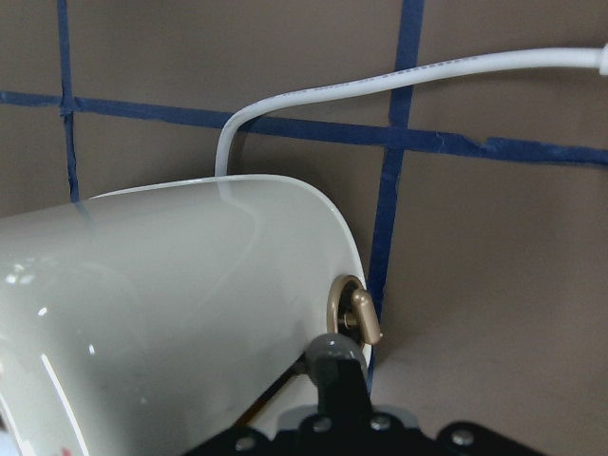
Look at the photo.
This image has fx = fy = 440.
Query: Find a small brass-coloured knob. Give the pixel, then the depth in mm. Don't guess: give "unknown" if it isn't shown.
Result: [353, 314], 197mm
Query: Need the camera-distance difference: the surface at [550, 58] minus the surface at [195, 384]. Reply in plain English.
Result: The surface at [550, 58] is farther from the camera than the surface at [195, 384] by 47mm.
Query: What's the z-distance of the surface at [46, 48] from the camera? Reply in plain English.
Result: The camera is separated from the surface at [46, 48] by 315mm.
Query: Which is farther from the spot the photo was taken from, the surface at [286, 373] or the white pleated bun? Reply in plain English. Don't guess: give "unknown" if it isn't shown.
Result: unknown
